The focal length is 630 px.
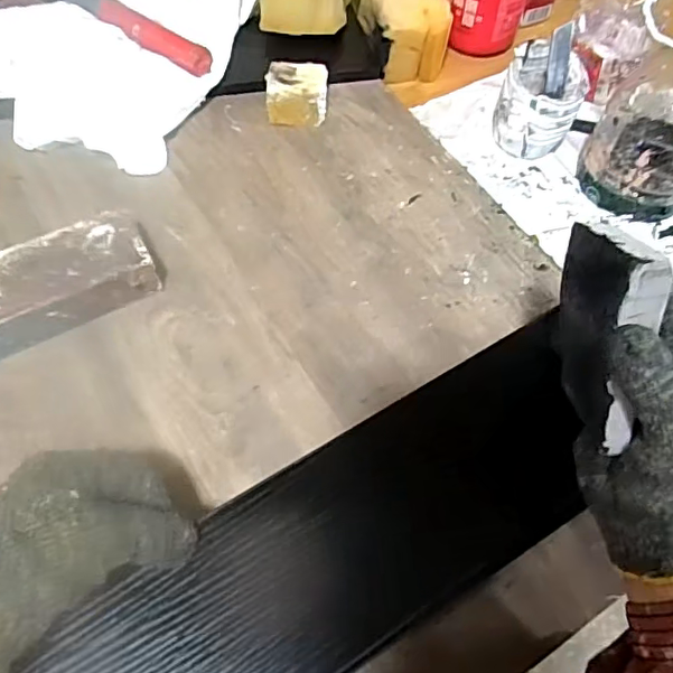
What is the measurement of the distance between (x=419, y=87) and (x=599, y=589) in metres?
0.48

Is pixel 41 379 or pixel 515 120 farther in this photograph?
pixel 515 120

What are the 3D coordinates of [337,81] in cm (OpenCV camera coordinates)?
(0.1, -25.3, 62.6)

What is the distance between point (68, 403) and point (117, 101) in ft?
0.93

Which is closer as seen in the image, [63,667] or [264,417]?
[63,667]

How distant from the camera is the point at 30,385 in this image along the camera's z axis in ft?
1.39

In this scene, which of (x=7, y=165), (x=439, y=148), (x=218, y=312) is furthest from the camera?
(x=439, y=148)

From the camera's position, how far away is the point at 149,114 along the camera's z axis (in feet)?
1.81

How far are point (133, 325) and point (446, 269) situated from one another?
0.24 meters

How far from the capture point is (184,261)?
487 mm

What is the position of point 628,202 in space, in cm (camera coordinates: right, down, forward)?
(25.7, -11.8, 55.1)

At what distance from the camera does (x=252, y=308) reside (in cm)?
47.2

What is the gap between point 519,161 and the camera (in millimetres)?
592

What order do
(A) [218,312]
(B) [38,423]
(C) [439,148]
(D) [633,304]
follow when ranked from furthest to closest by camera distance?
(C) [439,148] → (A) [218,312] → (B) [38,423] → (D) [633,304]

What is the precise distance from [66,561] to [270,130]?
42.0 centimetres

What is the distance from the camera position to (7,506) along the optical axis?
0.27 meters

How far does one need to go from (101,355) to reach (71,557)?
0.658 ft

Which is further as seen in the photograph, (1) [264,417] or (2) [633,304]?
(1) [264,417]

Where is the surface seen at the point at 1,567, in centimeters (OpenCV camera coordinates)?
(-12.9, 8.9, 24.7)

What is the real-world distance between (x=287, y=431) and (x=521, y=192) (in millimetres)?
314

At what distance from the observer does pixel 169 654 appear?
294mm

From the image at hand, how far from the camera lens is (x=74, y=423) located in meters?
0.41

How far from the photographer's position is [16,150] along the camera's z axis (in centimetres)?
52.6
